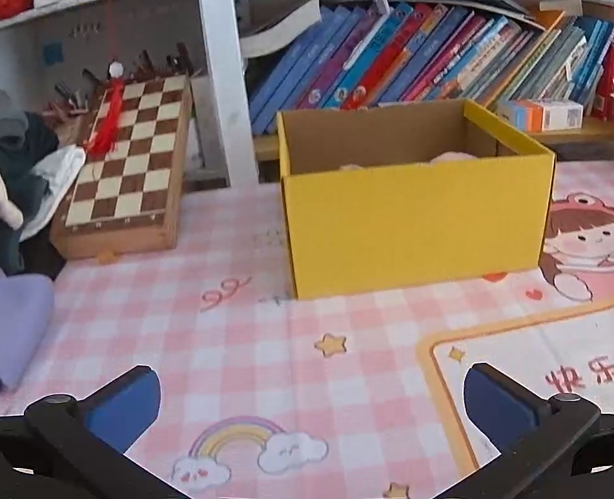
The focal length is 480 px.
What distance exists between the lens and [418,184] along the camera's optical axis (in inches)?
14.77

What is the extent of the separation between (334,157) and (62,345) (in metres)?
0.374

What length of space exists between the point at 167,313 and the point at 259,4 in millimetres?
624

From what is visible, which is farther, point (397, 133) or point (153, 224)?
point (397, 133)

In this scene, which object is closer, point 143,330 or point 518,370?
point 518,370

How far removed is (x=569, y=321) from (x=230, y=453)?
0.290 m

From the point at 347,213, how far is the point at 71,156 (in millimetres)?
376

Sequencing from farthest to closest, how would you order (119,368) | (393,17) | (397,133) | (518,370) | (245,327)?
(393,17) → (397,133) → (245,327) → (119,368) → (518,370)

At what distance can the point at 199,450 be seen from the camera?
0.959 feet

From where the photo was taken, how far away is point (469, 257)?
16.46 inches

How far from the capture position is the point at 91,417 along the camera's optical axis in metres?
0.097

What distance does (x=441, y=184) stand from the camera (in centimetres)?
37.7

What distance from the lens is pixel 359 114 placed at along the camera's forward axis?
55.5 cm

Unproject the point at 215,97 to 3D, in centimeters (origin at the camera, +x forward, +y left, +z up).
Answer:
(60.0, 11.9, 19.9)

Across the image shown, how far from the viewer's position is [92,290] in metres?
0.469

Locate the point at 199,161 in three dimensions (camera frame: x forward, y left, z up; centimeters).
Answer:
(72.5, 16.6, 13.7)

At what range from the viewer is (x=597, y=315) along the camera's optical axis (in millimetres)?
364

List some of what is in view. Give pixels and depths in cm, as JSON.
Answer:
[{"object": "open yellow cardboard box", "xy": [416, 220], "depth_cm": 39.2}, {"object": "pink checked desk mat", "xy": [286, 362], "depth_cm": 36.0}, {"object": "folded chessboard", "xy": [132, 168], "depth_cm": 54.3}]
